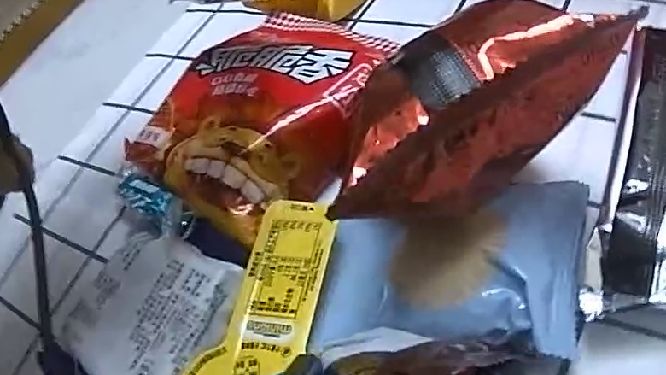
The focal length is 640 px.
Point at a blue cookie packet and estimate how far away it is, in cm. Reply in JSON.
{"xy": [496, 275], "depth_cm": 16.6}
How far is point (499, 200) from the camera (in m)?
0.178
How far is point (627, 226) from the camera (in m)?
0.166
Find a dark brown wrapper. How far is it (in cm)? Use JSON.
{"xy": [449, 120], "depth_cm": 14.4}
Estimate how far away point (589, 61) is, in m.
0.144
